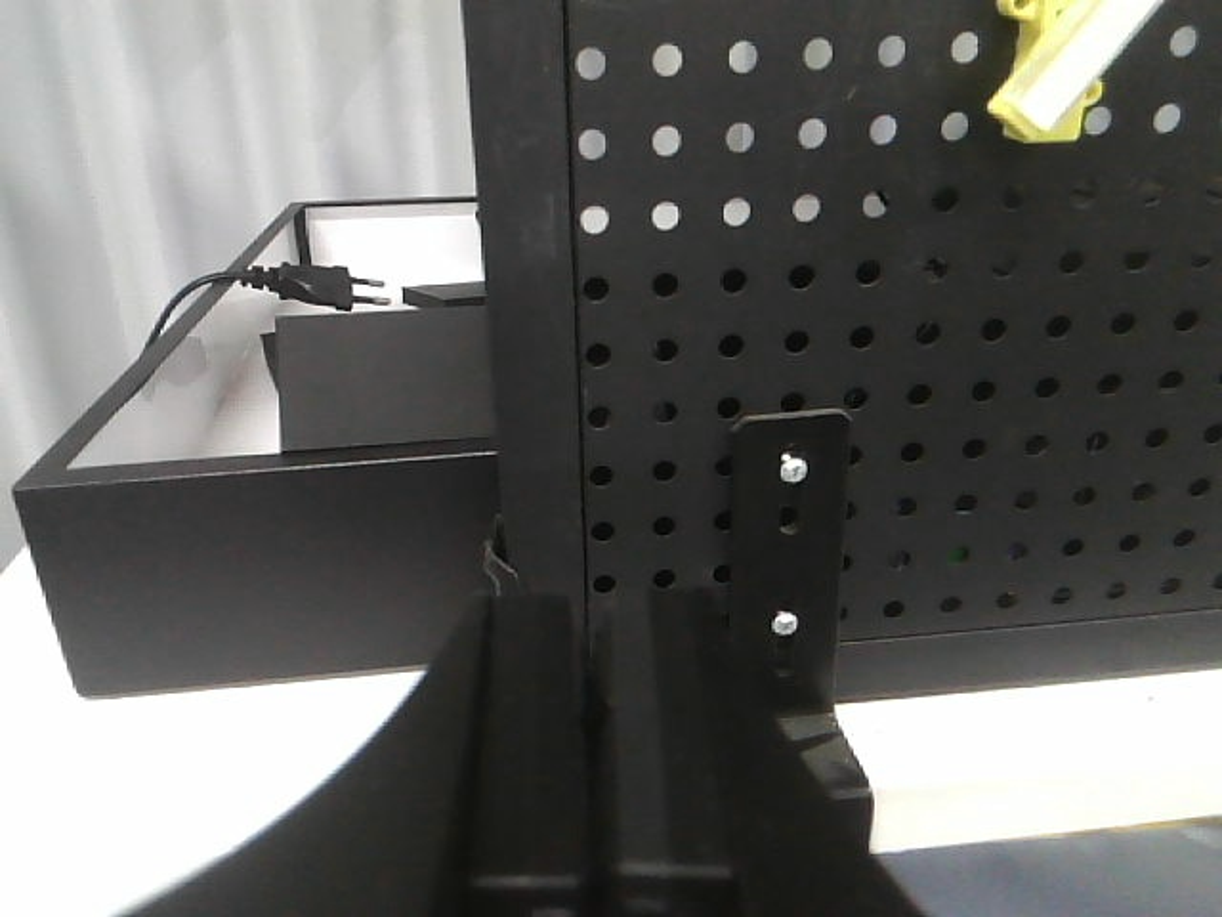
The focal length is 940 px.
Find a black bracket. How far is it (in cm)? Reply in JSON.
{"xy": [791, 457], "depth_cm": 23.1}
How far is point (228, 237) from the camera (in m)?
0.907
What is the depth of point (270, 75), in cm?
85.7
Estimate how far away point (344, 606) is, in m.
0.278
